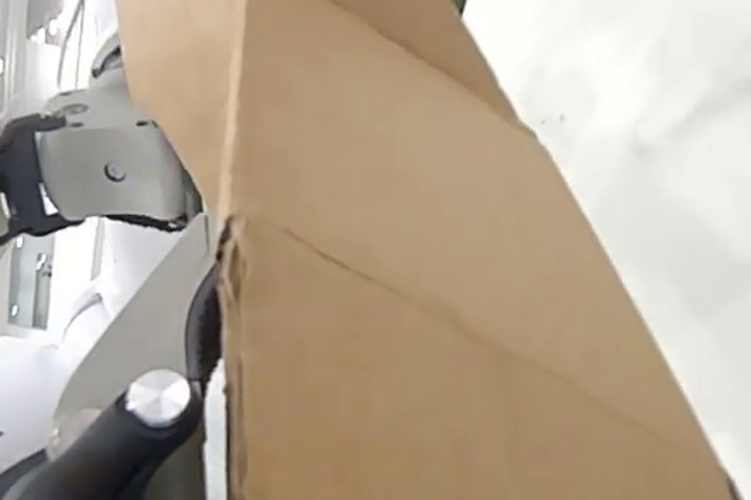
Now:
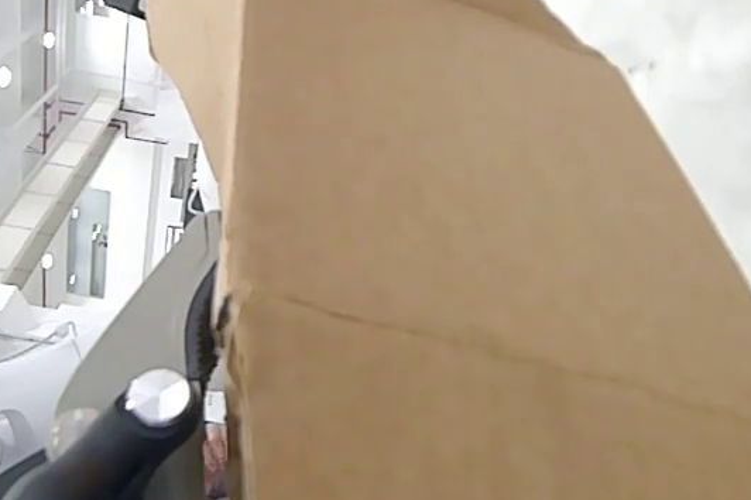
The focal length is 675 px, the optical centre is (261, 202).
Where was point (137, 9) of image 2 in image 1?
moved
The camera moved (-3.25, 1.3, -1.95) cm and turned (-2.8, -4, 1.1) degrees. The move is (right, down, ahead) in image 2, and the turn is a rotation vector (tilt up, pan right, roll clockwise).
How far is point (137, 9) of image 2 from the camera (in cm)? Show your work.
Match in image 1: it moved, so can't triangulate
Estimated depth ≈ 30.5 cm
